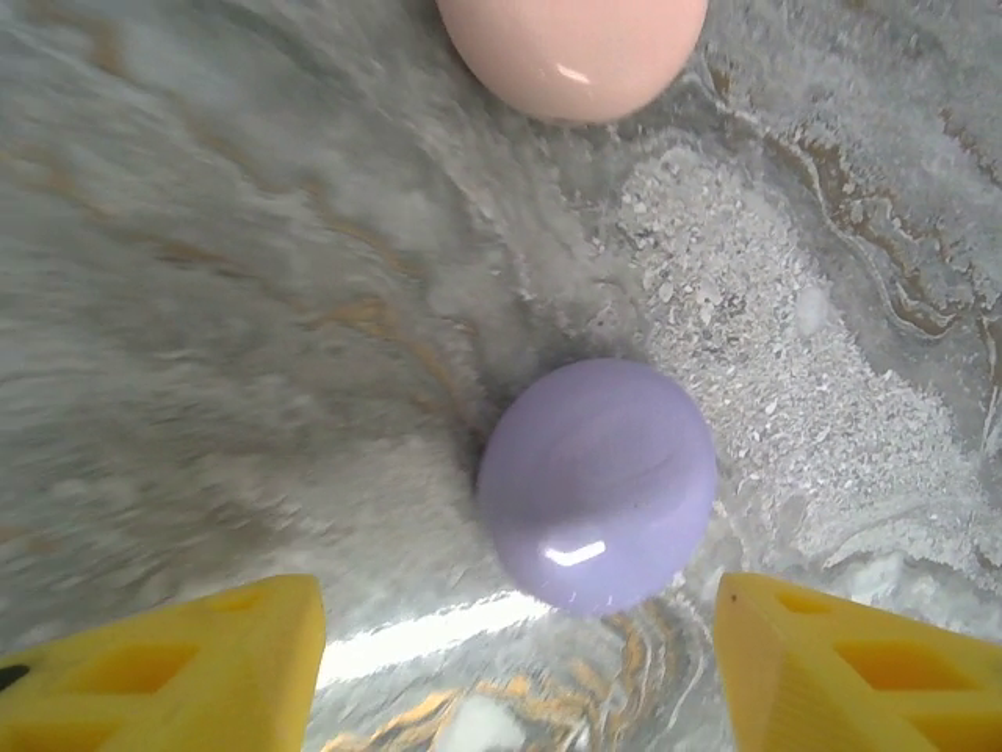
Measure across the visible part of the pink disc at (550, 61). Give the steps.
Actual size ≈ 3.9 cm
Edge pixels: (464, 61), (686, 61)
Size in the image = 686 - 464 = 222 px
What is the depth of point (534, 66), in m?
0.096
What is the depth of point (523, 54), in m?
0.095
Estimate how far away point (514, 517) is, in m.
0.109
